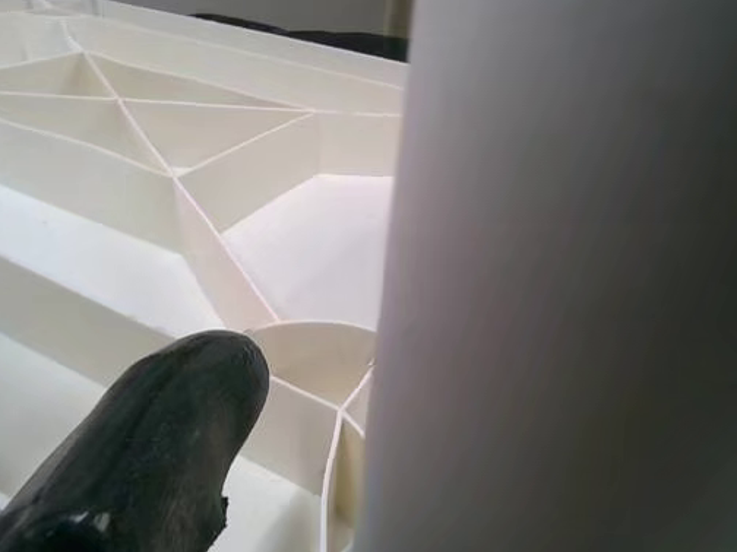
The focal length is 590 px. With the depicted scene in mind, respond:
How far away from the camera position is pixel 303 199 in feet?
0.83

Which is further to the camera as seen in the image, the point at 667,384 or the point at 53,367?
the point at 53,367

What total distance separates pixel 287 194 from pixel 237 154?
0.103 feet

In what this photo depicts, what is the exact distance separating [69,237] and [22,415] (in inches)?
3.46

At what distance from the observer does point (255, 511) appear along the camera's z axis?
12.2 centimetres

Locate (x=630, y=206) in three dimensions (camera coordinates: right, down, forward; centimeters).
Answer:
(2.2, -0.6, 4.8)

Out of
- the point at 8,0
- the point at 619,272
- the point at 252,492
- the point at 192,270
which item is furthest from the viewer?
the point at 8,0

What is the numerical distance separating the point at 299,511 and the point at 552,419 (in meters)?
0.08

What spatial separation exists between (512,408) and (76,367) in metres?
0.14

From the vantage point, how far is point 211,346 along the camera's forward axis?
85mm

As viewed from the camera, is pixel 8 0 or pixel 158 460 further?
pixel 8 0

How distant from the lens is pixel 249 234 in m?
0.22

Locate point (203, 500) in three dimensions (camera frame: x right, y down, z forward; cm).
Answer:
(-2.0, 2.7, 7.2)

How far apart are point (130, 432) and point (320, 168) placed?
0.22 m

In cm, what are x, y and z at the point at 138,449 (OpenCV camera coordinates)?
(-2.4, 1.8, 6.3)

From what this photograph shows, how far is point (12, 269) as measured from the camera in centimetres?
16.8

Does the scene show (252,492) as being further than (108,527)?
Yes

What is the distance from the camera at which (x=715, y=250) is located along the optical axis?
0.154 ft

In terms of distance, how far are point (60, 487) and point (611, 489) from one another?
0.181ft

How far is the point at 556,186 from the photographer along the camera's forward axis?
4.8 cm

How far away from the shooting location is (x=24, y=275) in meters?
0.17

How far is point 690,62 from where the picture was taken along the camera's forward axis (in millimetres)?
45

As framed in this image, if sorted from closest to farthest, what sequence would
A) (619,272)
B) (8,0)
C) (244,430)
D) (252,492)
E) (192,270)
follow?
1. (619,272)
2. (244,430)
3. (252,492)
4. (192,270)
5. (8,0)
